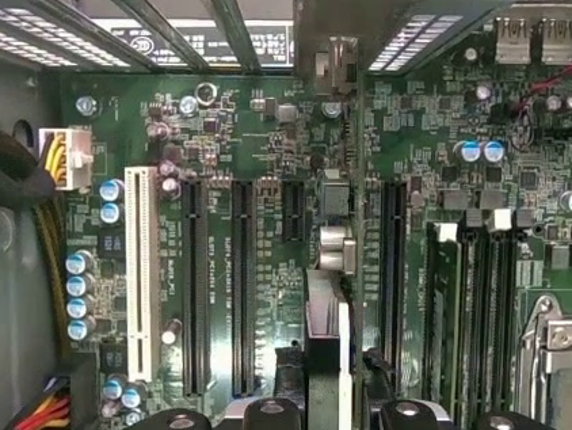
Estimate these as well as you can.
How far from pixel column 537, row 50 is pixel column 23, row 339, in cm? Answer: I'd say 22.7 centimeters.
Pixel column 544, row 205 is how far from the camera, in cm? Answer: Approximately 22.0 centimeters.
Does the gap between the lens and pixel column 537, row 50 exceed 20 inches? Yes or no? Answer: No.
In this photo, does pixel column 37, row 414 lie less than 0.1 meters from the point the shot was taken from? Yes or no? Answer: No.
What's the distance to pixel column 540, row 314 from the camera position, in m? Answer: I'd say 0.206 meters.
